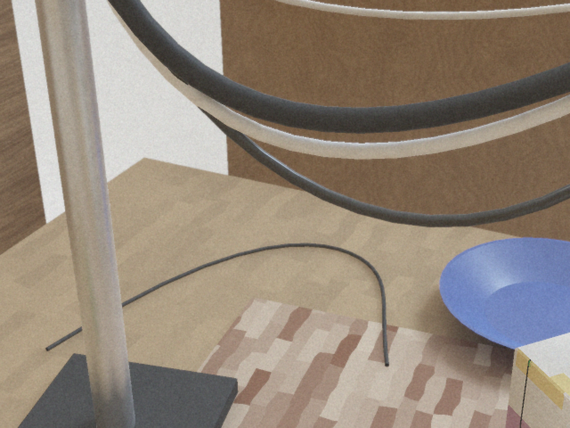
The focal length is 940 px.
the point at column 496, row 267-the point at column 186, row 117 closer to camera: the point at column 496, row 267
greater camera distance (the point at column 384, row 62, the point at column 85, row 42): the point at column 384, row 62
the point at column 403, row 136 behind the point at column 101, row 366 (depth): 19 inches
the point at column 423, row 269 distance to camera: 30 inches
